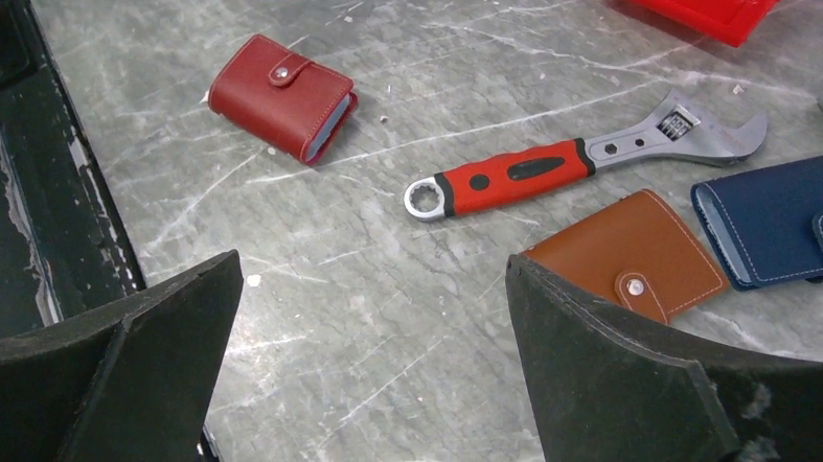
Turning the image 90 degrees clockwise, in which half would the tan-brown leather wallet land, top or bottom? bottom
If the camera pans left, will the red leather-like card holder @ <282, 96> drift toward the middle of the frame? yes
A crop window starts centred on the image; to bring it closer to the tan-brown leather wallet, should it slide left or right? right
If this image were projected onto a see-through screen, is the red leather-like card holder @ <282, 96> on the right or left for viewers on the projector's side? left
